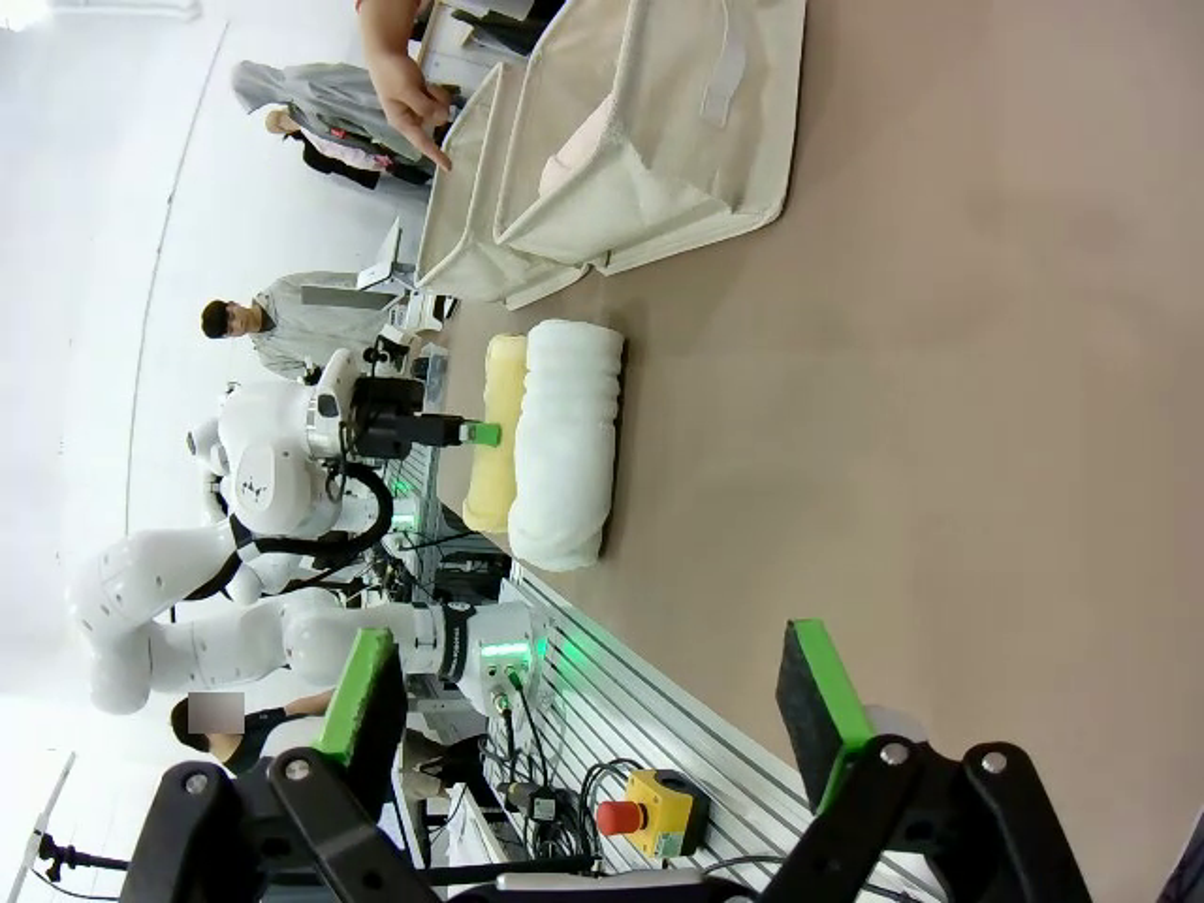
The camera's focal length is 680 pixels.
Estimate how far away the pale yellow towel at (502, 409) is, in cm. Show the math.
Physical size ≈ 20.8 cm
Edge pixels: (484, 532), (514, 334)
Size in pixels = sqrt((514 - 484)^2 + (532 - 334)^2) = 200 px
Depth = focal length * physical size / size in pixels = 680 * 20.8 / 200 = 70.7 cm
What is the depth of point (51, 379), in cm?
383.9
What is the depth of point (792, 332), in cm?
40.0
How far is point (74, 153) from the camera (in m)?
3.822
